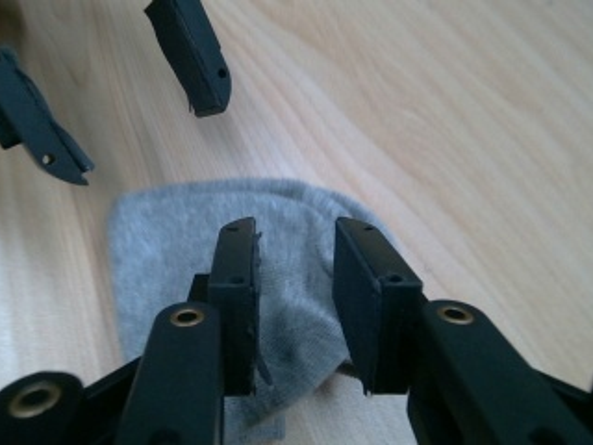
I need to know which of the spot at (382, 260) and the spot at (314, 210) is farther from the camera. The spot at (314, 210)
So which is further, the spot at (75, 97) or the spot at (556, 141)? The spot at (556, 141)
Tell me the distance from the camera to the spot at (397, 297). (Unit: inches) ~2.9 inches
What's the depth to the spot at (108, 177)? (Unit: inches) ~6.1 inches
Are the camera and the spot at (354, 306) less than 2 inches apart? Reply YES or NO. NO
